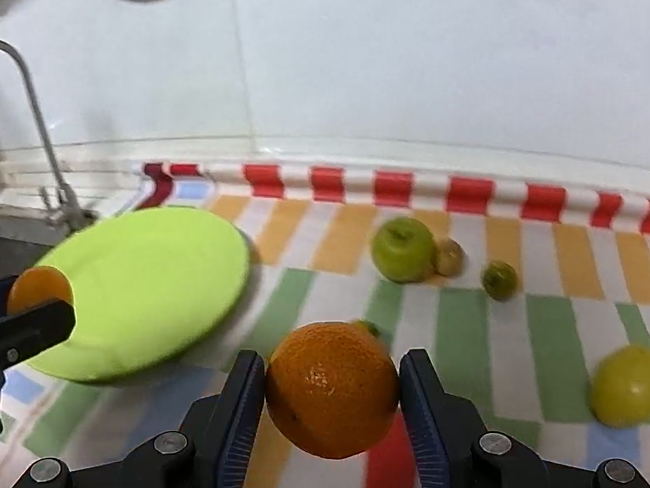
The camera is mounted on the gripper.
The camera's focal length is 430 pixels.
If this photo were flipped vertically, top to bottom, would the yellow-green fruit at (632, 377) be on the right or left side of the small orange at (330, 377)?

right

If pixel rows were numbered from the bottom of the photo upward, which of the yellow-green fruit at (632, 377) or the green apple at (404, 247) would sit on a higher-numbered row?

the green apple

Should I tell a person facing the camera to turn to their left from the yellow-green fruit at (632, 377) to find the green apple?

no

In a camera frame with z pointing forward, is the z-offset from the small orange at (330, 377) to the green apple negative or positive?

positive

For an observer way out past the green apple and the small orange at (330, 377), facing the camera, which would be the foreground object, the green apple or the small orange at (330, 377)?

the green apple

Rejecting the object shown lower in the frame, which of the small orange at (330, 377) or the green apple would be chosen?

the green apple

